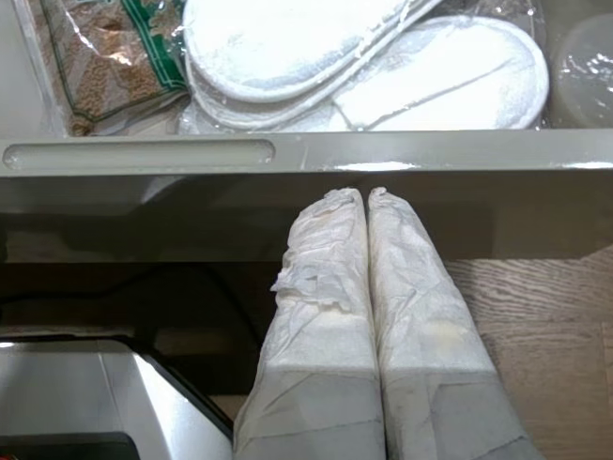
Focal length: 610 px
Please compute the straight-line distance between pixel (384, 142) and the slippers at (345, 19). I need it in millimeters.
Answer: 200 millimetres
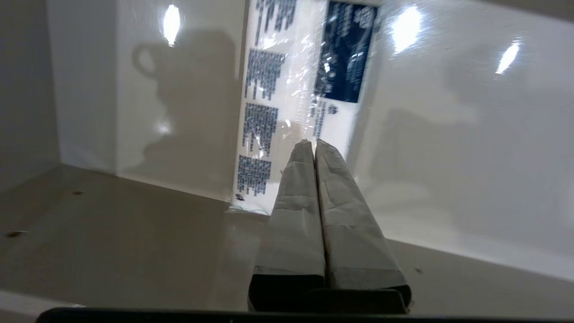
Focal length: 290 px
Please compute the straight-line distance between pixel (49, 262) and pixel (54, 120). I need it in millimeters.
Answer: 162 millimetres
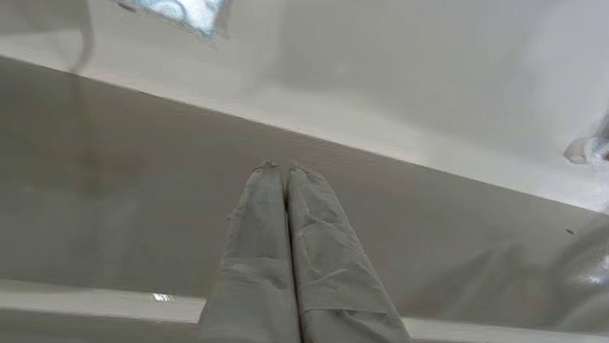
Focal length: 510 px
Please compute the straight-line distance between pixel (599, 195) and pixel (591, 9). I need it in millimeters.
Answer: 205 millimetres
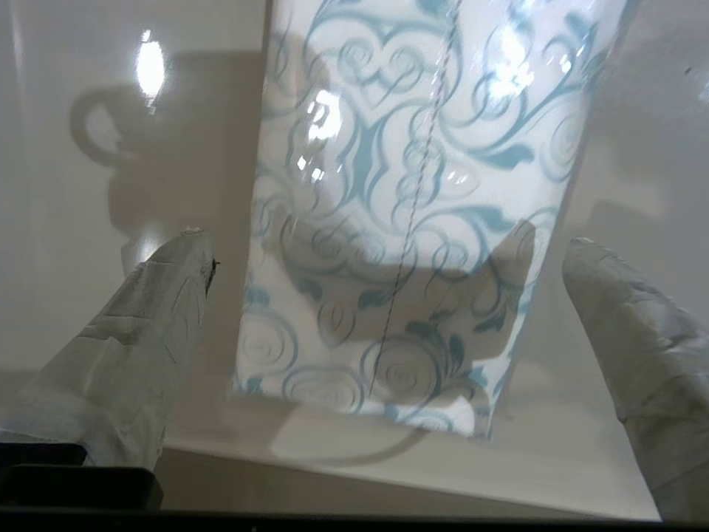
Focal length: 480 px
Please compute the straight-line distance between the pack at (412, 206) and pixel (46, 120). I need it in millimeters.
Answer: 163 millimetres
